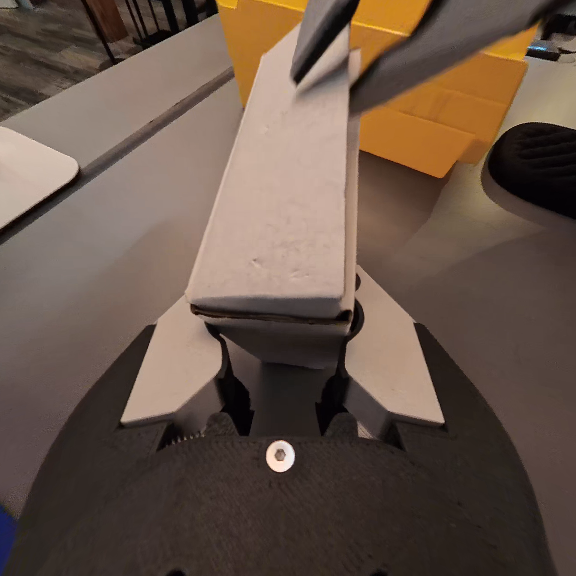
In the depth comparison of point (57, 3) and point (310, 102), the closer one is point (310, 102).
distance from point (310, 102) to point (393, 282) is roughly 0.150 metres
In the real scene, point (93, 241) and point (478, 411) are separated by 0.281 metres, point to point.
